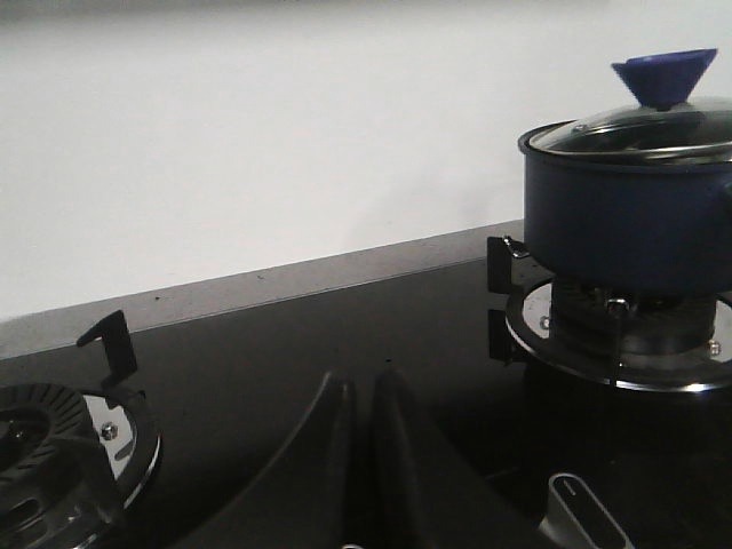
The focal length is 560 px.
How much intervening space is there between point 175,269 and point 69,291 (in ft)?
0.326

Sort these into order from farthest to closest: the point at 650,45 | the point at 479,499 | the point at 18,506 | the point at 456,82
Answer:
the point at 650,45 → the point at 456,82 → the point at 18,506 → the point at 479,499

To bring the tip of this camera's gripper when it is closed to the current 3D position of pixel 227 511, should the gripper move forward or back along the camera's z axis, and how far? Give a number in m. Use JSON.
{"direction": "back", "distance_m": 0.049}

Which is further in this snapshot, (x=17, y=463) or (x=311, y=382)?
(x=311, y=382)

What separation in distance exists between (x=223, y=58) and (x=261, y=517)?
1.709 ft

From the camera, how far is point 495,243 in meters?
0.455

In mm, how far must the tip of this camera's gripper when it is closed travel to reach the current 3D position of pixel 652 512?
224

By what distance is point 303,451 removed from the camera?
0.082 metres

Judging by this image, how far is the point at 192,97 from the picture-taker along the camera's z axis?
1.738ft

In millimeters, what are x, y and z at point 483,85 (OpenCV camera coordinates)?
(126, -180, 613)

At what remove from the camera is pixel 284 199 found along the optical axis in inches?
23.17

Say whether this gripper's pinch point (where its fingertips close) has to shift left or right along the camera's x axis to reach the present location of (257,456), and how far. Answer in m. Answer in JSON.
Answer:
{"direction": "left", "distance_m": 0.063}

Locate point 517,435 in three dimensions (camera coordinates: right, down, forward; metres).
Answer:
(0.087, 0.106, 0.328)

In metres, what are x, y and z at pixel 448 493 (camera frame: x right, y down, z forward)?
(0.010, 0.031, 0.072)

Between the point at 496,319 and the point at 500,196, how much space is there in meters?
0.249

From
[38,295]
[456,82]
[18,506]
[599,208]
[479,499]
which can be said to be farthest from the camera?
[456,82]

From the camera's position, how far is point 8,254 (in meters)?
0.526

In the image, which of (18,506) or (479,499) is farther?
(18,506)

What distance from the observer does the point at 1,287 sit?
0.534 m

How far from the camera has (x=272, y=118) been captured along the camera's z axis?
55.8cm

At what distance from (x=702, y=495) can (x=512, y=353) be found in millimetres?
148

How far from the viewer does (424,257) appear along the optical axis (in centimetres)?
60.2

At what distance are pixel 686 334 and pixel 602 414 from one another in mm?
80

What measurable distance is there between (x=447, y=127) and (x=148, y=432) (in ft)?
1.402

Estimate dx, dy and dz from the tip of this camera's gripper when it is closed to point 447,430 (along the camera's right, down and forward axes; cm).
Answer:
(4.9, 7.4, 22.2)

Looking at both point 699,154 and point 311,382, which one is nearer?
point 699,154

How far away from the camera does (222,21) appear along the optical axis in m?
0.517
